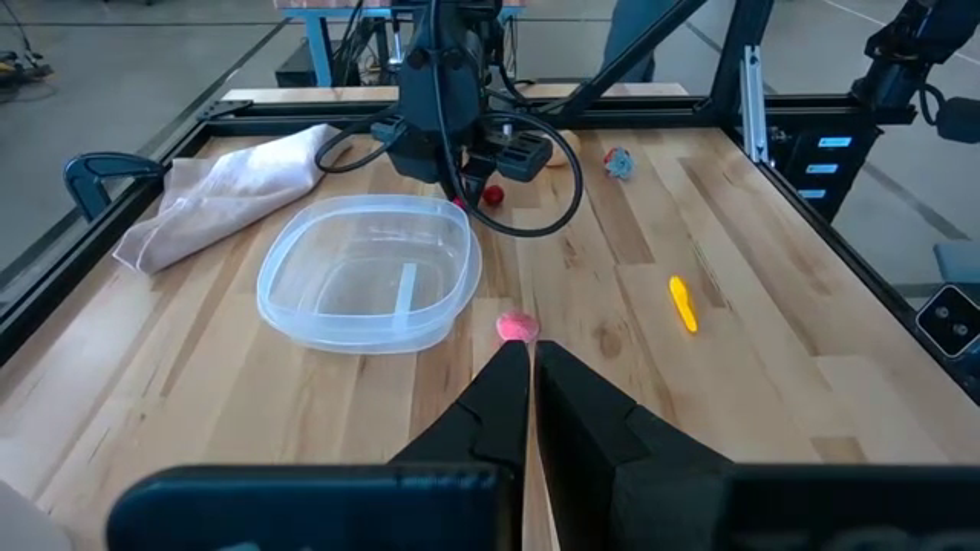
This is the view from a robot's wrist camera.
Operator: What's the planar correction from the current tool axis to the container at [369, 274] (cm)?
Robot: Left: 12.7 cm, down: 9.8 cm
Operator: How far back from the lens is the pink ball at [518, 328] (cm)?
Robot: About 40.4 cm
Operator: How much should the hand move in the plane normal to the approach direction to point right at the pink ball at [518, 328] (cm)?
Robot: Right: 0.9 cm, down: 11.9 cm
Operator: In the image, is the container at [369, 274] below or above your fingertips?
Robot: Above
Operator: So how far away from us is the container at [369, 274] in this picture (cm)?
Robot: About 46.4 cm
